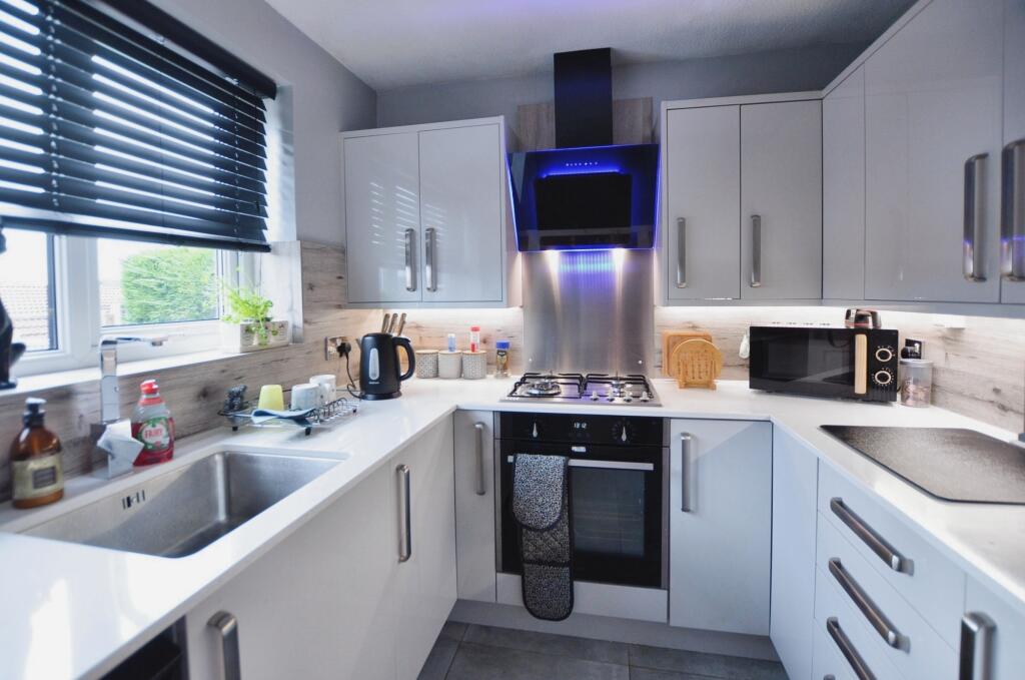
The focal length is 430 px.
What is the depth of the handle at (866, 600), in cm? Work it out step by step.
Edge pixels: (828, 561), (904, 650)
True size ≈ 23.4 cm
Size in the image = √((904 − 828)² + (650 − 561)²) = 117 px
Depth = focal length × true size ÷ size in the image = 430 × 23.4 ÷ 117 = 86.0 cm
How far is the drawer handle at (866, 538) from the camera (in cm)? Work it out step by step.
Edge pixels: (830, 500), (909, 573)
True size ≈ 21.4 cm
Size in the image = √((909 − 830)² + (573 − 500)²) = 108 px
Depth = focal length × true size ÷ size in the image = 430 × 21.4 ÷ 108 = 85.2 cm
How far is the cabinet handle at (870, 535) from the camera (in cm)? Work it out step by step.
Edge pixels: (830, 499), (908, 573)
True size ≈ 21.3 cm
Size in the image = √((908 − 830)² + (573 − 499)²) = 108 px
Depth = focal length × true size ÷ size in the image = 430 × 21.3 ÷ 108 = 84.8 cm
